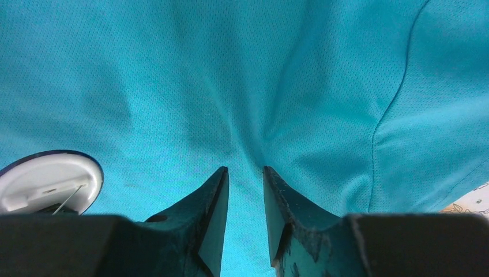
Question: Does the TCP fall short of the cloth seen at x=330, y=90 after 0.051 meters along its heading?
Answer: No

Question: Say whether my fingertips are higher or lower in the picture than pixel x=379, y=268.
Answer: Higher

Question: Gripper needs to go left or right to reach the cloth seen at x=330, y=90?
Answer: right

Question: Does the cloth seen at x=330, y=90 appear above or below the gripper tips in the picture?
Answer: Above

